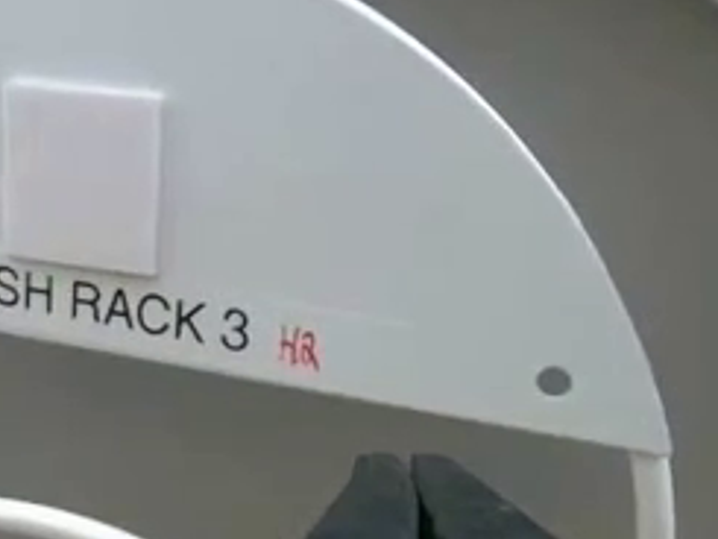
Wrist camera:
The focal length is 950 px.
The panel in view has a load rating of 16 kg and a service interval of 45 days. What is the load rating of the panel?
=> The load rating of the panel is 16 kg.
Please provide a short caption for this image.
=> Curved white panel labelled "RACK 3"
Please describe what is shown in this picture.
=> A white panel with a curved edge, bearing printed text that ends in "RACK 3" and a red handwritten mark, is seen against a grey background, with dark gripper jaws at the bottom.
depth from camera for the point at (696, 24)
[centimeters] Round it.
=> Approx. 15 cm
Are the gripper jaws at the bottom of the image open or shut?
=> Shut
